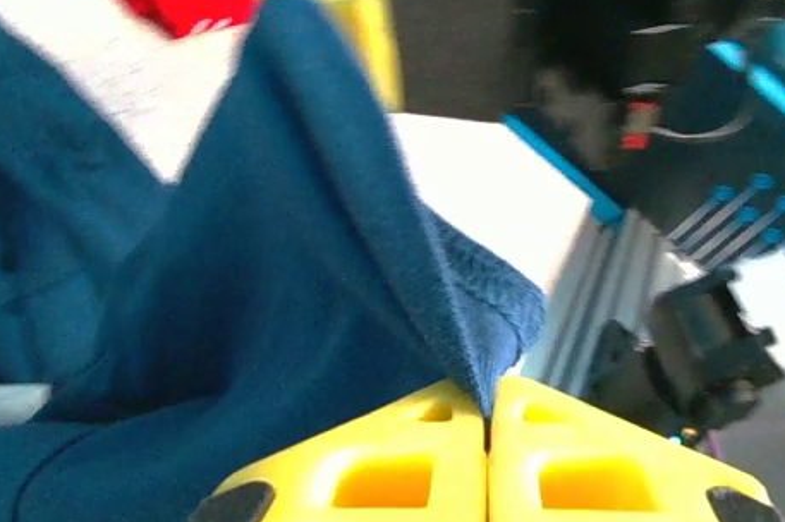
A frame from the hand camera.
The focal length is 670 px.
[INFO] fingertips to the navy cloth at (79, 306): 11 in
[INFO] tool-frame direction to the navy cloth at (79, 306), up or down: down
